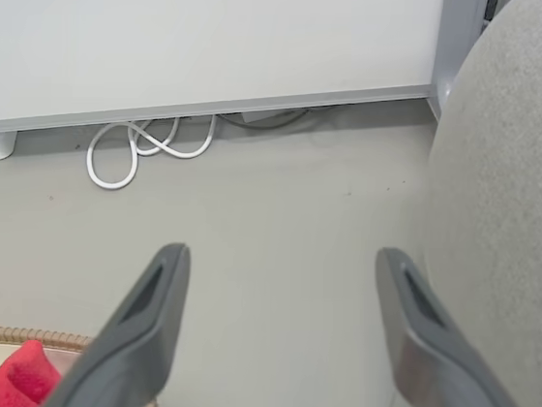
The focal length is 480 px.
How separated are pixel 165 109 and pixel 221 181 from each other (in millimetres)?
131

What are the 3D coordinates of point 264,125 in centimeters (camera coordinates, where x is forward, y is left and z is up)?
(76.0, 1.1, 12.2)

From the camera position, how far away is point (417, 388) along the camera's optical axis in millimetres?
79

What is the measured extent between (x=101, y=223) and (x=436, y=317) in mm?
618

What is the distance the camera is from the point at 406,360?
0.268 feet

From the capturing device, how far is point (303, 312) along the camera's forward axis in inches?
20.42

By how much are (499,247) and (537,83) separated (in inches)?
3.32

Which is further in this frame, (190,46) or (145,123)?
(145,123)

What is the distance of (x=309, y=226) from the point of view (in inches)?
23.85

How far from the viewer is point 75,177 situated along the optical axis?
0.719 meters

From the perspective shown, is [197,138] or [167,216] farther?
[197,138]

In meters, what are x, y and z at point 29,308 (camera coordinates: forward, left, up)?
(0.557, 0.286, -0.124)

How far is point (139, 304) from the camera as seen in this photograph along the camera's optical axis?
0.290 ft

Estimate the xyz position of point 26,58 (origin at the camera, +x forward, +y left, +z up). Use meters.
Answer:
(0.634, 0.319, 0.188)

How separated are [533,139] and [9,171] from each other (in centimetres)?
74.4

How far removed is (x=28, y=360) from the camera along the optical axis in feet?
0.936

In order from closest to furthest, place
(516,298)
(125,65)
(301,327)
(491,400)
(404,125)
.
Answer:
(491,400)
(516,298)
(301,327)
(125,65)
(404,125)

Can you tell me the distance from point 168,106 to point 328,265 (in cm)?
32.6

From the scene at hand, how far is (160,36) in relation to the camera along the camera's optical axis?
614 mm

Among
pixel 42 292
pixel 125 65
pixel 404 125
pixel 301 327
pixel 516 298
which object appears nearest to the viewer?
pixel 516 298

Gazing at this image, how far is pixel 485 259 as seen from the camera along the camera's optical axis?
0.845 ft

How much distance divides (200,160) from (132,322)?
2.120 feet
